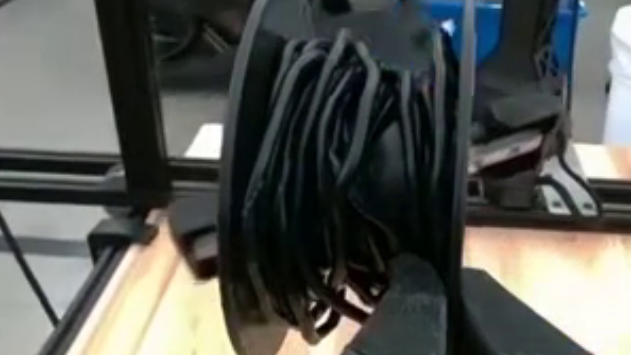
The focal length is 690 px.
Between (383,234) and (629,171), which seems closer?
(383,234)

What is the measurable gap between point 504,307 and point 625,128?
1847 mm

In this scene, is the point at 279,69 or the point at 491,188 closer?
the point at 279,69

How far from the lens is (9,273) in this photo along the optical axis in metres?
1.853

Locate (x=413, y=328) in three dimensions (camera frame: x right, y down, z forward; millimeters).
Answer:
(12, 18, 79)

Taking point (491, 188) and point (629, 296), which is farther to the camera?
point (491, 188)

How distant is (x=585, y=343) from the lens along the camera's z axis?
530 millimetres

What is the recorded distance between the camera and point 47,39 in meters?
3.155

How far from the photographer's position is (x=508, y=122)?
58.5 cm

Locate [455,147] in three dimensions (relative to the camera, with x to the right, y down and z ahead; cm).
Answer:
(2.4, -0.5, 11.3)

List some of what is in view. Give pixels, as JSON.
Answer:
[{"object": "coiled cord", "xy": [328, 162]}]

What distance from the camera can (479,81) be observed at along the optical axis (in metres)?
0.628

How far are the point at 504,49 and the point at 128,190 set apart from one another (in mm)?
385

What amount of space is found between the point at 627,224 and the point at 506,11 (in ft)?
0.810

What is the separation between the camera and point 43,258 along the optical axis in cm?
187.9

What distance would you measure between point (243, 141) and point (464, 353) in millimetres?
56

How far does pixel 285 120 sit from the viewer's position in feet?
0.403

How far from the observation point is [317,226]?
12.1 cm
